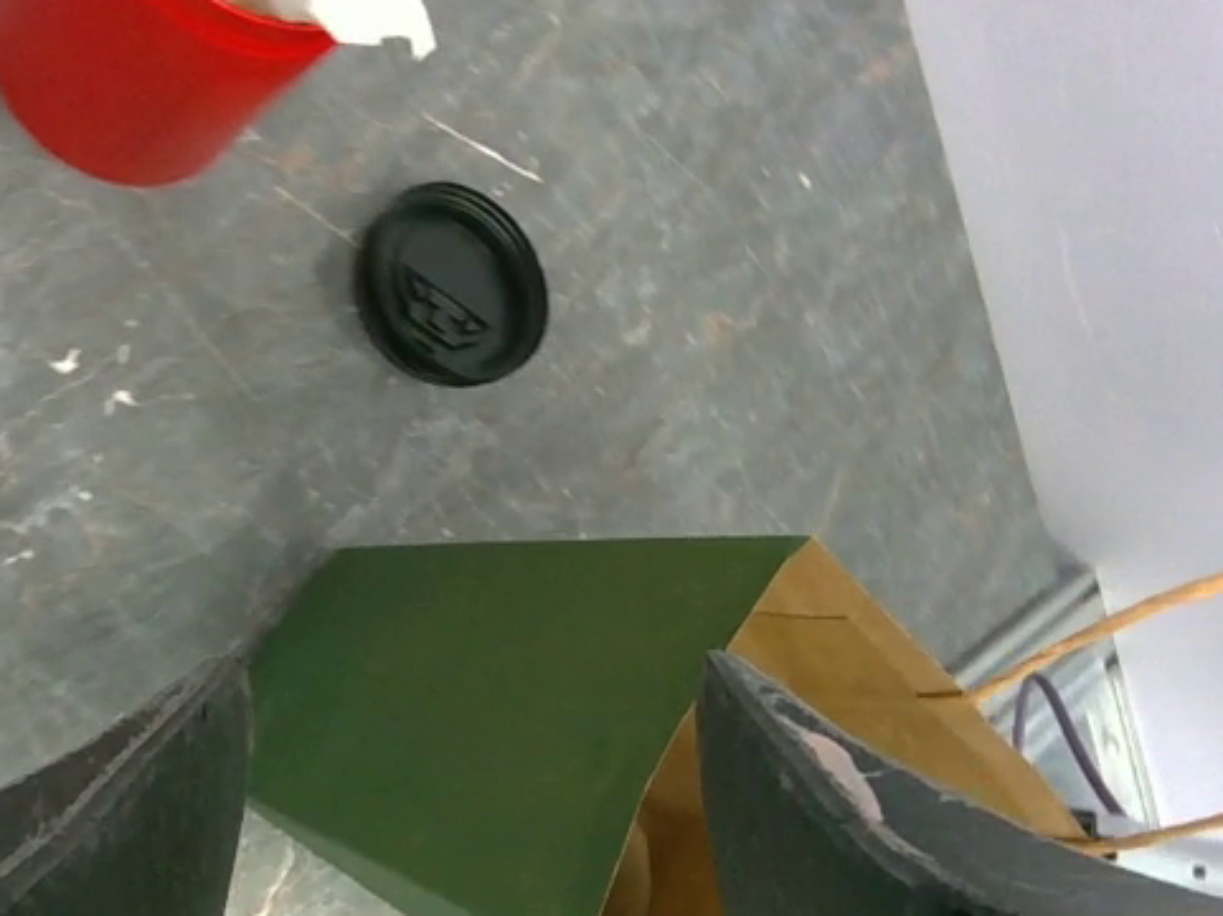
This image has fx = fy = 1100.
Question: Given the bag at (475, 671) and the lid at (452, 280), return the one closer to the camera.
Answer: bag

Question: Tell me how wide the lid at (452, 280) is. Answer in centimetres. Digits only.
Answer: 9.2

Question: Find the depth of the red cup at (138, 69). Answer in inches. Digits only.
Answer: 13.7

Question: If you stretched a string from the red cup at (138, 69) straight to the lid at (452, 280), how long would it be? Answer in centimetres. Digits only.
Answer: 18.5

